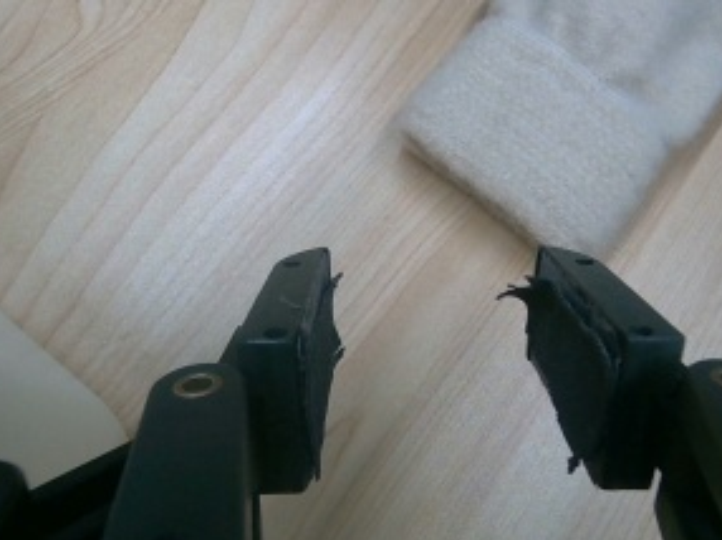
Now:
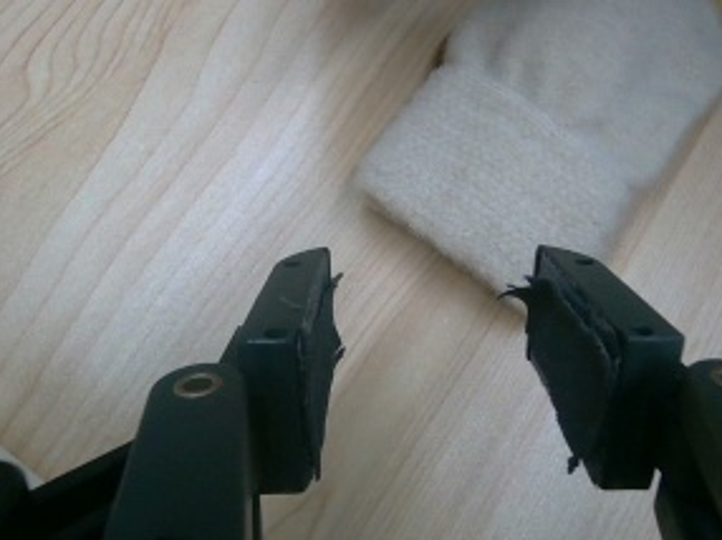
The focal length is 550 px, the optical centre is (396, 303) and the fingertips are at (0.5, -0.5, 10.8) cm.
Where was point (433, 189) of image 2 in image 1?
[473, 133]
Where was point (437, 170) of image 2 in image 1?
[479, 115]
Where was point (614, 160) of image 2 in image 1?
[651, 116]
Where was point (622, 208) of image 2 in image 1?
[656, 162]
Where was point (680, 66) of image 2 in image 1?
[720, 32]
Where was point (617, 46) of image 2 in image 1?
[660, 6]
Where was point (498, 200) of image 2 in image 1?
[537, 147]
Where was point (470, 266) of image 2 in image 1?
[507, 208]
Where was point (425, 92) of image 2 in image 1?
[470, 41]
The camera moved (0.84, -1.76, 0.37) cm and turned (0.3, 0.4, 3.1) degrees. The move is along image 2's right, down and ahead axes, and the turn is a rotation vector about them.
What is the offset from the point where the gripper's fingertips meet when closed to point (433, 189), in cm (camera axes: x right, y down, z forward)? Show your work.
Same point in image 1: (473, 133)
Lens distortion: small
With the camera's turn undone = (473, 133) rotated by (-0.3, -0.4, -3.1) degrees = (460, 132)
Parallax in y = 132 - 189 = -57 px
Pixels from centre = 132 - 303 = -171 px
Depth = (focal length · move down - pixels from centre · move ahead) / parallax = (550 · (-1.76) - (-171) · 0.37) / (-57) = (-968 - (-63.27)) / (-57) = -904.73 / (-57) = 15.9 cm
Right of the camera = (x - centre x) · depth / focal length = (433 - 396) · 15.9 / 550 = 1.1 cm
Down from the camera = (y - centre y) · depth / focal length = (189 - 303) · 15.9 / 550 = -3.3 cm
From the fingertips = (right, down, depth) - fingertips = (1.1, -3.3, 15.9) - (0.5, -0.5, 10.8) = (0.6, -2.8, 5.1) cm
Between the fingers? no
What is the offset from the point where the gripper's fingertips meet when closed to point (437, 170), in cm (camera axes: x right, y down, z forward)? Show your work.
Same point in image 1: (479, 115)
Lens distortion: small
With the camera's turn undone = (479, 115) rotated by (-0.3, -0.4, -3.1) degrees = (465, 114)
Parallax in y = 114 - 170 = -56 px
Pixels from centre = 114 - 303 = -189 px
Depth = (focal length · move down - pixels from centre · move ahead) / parallax = (550 · (-1.76) - (-189) · 0.37) / (-56) = (-968 - (-69.93)) / (-56) = -898.07 / (-56) = 16.0 cm
Right of the camera = (x - centre x) · depth / focal length = (437 - 396) · 16.0 / 550 = 1.2 cm
Down from the camera = (y - centre y) · depth / focal length = (170 - 303) · 16.0 / 550 = -3.9 cm
From the fingertips = (right, down, depth) - fingertips = (1.2, -3.9, 16.0) - (0.5, -0.5, 10.8) = (0.7, -3.4, 5.2) cm
Between the fingers? no
